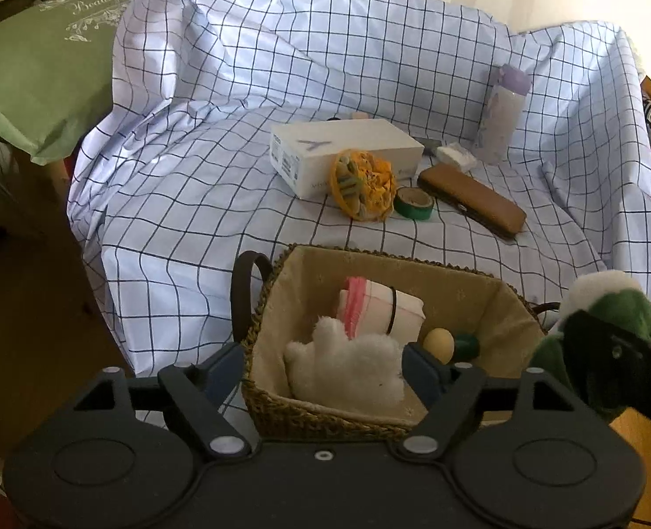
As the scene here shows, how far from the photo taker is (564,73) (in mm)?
421

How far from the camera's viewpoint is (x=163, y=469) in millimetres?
47

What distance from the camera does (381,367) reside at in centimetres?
19.1

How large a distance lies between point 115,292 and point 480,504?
36.6cm

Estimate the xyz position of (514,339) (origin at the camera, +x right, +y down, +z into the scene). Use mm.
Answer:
(174, 68, 261)

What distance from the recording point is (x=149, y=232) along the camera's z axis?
0.313m

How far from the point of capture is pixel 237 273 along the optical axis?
0.202 meters

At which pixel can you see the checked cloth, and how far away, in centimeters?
[190, 195], 35.3 centimeters

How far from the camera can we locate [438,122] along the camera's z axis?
1.826ft

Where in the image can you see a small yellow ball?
(439, 343)

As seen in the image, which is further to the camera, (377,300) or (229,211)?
(229,211)

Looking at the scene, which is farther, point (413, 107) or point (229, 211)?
point (413, 107)

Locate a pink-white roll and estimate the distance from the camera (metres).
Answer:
(380, 310), 0.268 metres

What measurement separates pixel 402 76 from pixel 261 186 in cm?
35.9

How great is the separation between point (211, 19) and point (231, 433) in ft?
2.044

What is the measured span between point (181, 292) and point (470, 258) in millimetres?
299

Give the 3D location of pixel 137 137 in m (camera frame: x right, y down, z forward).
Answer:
(-0.253, -0.173, 0.369)

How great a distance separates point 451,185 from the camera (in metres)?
0.396

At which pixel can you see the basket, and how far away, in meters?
[274, 407], 0.149 meters

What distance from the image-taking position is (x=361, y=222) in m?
0.340
